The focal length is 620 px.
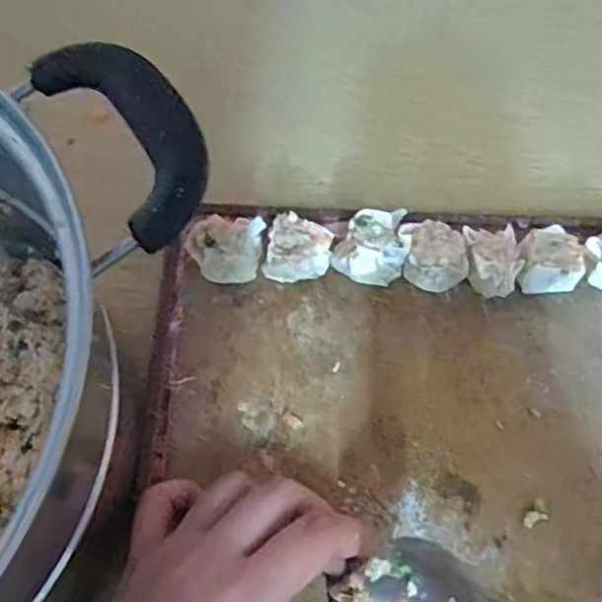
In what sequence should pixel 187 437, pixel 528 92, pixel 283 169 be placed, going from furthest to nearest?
pixel 528 92, pixel 283 169, pixel 187 437

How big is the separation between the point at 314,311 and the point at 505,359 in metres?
0.101

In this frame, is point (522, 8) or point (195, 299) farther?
point (522, 8)

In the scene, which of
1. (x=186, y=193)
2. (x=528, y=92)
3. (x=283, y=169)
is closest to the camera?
(x=186, y=193)

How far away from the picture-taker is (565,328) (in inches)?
13.02

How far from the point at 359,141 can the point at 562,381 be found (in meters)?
0.192

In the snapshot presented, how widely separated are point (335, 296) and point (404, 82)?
18.0 cm

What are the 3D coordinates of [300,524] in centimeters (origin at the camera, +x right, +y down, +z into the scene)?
(0.0, 8.7, 24.2)

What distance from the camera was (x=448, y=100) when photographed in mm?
422

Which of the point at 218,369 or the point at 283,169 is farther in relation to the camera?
the point at 283,169

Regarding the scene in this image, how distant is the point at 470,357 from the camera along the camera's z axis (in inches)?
12.58

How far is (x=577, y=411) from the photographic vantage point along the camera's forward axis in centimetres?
31.1

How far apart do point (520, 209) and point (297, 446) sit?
20.2 centimetres

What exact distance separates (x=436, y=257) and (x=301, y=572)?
16.7cm

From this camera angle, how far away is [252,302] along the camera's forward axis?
1.084ft

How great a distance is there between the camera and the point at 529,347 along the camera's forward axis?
12.77 inches

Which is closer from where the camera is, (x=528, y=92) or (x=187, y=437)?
(x=187, y=437)

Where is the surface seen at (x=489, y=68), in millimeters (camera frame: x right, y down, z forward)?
(132, -163, 437)

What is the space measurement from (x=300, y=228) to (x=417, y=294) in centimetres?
7.2

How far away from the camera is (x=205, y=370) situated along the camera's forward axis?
312 millimetres

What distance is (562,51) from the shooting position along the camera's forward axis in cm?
44.9

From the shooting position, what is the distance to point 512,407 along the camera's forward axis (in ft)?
1.020

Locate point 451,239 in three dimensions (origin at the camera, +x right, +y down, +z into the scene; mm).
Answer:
(79, -32, 327)
